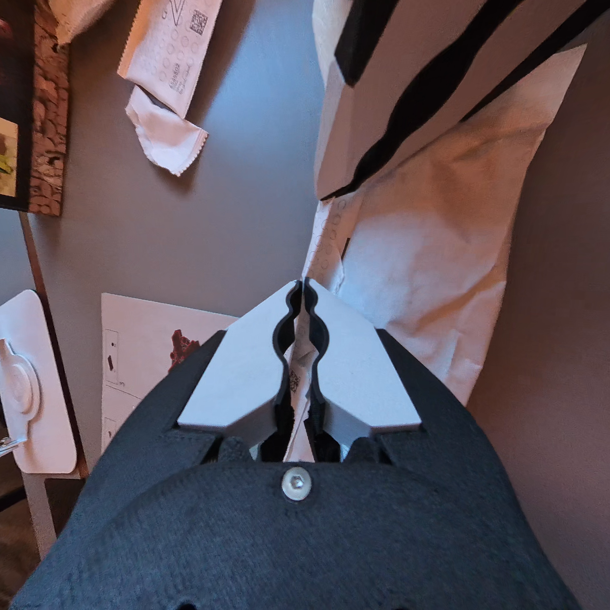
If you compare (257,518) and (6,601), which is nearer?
(257,518)

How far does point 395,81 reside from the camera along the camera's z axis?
7.9 cm

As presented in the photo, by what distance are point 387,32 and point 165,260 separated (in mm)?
211

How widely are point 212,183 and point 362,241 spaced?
126 mm

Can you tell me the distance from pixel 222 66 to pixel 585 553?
1.151ft

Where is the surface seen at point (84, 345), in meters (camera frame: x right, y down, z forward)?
(-0.238, 0.044, 0.277)

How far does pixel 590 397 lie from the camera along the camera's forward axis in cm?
11.7

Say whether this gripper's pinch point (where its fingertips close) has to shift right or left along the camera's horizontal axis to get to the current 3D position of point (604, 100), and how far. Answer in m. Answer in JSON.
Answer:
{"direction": "right", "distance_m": 0.127}

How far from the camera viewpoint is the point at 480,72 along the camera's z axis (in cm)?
8.7

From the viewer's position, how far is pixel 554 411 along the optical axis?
0.401 ft

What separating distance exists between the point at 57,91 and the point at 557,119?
392mm

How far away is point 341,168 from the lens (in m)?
0.111

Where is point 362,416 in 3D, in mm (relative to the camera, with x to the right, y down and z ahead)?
(15, 29, 66)

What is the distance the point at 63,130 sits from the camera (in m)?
0.255

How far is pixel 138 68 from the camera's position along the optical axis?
0.202m

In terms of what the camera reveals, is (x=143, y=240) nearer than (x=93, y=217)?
Yes

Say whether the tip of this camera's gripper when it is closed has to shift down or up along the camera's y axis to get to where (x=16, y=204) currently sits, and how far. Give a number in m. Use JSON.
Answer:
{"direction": "up", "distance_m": 0.082}

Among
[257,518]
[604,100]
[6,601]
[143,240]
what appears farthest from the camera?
[6,601]

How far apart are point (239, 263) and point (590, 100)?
197mm

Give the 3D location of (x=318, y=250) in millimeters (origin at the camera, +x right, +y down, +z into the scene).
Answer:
(8, -33, 152)

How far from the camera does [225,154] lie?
18.7 cm

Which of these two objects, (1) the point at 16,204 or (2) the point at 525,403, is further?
(1) the point at 16,204

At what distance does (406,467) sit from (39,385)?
0.440m

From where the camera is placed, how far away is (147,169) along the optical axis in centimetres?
22.0

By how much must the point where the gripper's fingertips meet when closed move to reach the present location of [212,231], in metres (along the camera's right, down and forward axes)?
(-0.071, -0.042, 0.045)

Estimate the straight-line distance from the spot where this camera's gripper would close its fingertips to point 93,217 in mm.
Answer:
245

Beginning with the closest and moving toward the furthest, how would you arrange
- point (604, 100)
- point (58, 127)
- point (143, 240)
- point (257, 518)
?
point (257, 518) < point (604, 100) < point (143, 240) < point (58, 127)
